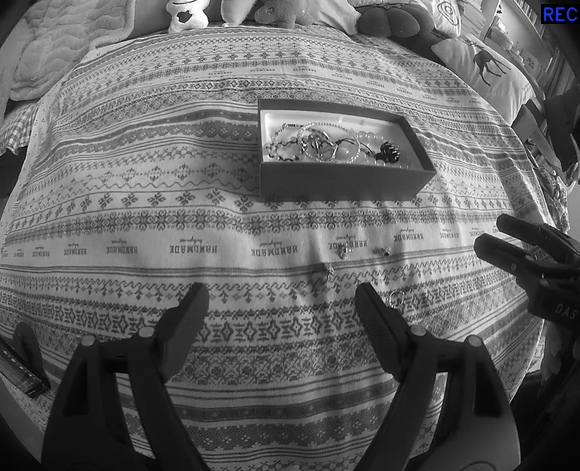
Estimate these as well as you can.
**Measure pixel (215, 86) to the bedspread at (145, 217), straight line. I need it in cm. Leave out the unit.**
21.3

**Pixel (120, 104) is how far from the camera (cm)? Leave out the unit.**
22.9

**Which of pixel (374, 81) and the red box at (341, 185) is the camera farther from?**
pixel (374, 81)

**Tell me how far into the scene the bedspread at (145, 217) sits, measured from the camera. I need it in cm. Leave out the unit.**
16.6

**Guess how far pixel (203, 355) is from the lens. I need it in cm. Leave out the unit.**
13.7

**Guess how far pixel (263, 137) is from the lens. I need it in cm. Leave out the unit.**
18.7

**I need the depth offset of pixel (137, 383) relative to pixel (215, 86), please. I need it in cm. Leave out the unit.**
-21.3

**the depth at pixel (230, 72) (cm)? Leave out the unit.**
29.3

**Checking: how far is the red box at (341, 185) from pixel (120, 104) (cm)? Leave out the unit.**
32.7

